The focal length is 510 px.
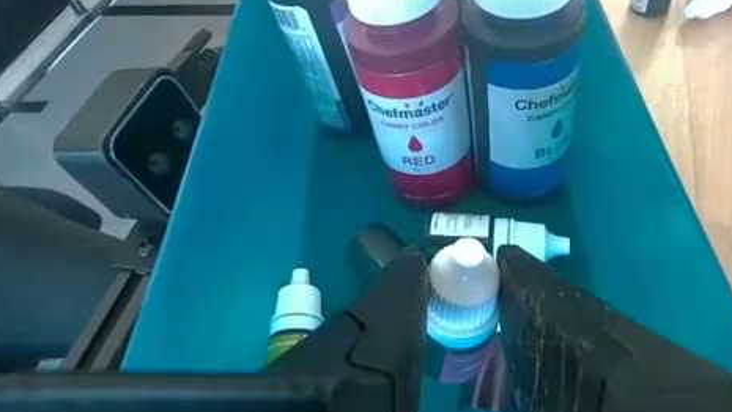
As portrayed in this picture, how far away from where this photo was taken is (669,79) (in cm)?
21.0

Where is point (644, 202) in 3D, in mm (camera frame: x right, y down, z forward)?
(73, -1, 125)

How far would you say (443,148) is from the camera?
0.559ft

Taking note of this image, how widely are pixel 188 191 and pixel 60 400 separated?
110mm

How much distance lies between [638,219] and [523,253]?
0.181 ft

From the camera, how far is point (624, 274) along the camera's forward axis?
14.4 centimetres

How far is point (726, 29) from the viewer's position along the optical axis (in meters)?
0.22

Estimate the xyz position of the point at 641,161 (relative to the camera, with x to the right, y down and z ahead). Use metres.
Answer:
(0.072, -0.012, 0.125)

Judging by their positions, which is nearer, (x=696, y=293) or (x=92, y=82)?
(x=696, y=293)

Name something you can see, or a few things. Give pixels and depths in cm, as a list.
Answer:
- red bottle [408, 63]: 14.1 cm
- small white-capped bottle [462, 297]: 9.9 cm
- blue bottle [526, 57]: 13.2 cm
- small yellow-green bottle [296, 304]: 17.0 cm
- teal tray [639, 206]: 12.9 cm

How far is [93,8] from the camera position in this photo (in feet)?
7.13

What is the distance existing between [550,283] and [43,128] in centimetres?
205.1

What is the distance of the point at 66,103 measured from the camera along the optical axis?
1844 mm

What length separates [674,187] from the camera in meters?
0.11

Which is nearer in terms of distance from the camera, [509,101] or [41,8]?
[509,101]

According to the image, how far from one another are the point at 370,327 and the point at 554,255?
11.6 centimetres

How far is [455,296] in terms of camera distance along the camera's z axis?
0.10 metres

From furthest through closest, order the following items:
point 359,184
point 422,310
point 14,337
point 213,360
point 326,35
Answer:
point 14,337
point 359,184
point 326,35
point 213,360
point 422,310
